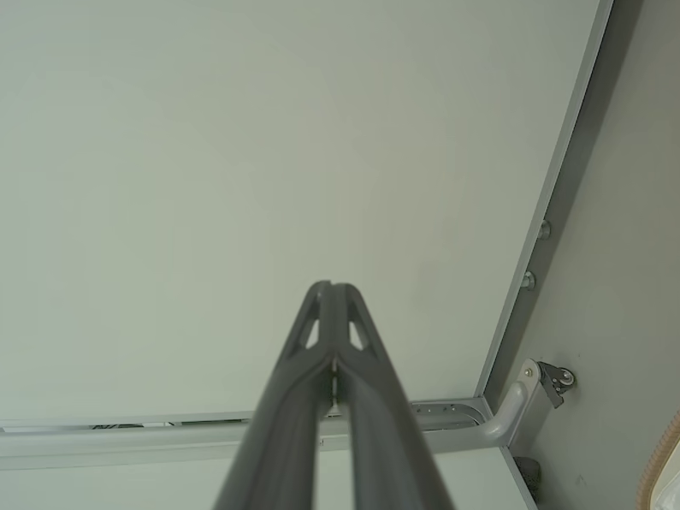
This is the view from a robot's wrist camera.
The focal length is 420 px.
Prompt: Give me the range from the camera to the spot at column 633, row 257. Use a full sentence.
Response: The range from the camera to the spot at column 633, row 257 is 60.5 cm.

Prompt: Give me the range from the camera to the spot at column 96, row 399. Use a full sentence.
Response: The range from the camera to the spot at column 96, row 399 is 80.4 cm.

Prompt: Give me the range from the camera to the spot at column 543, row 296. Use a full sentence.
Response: The range from the camera to the spot at column 543, row 296 is 82.0 cm.

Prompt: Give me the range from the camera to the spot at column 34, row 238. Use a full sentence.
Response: The range from the camera to the spot at column 34, row 238 is 61.0 cm.

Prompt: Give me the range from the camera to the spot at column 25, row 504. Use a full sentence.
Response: The range from the camera to the spot at column 25, row 504 is 65.0 cm.

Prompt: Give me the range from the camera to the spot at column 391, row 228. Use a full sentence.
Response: The range from the camera to the spot at column 391, row 228 is 69.1 cm.

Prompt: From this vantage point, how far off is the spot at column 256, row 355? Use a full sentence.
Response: The camera sees the spot at column 256, row 355 at a depth of 79.4 cm.

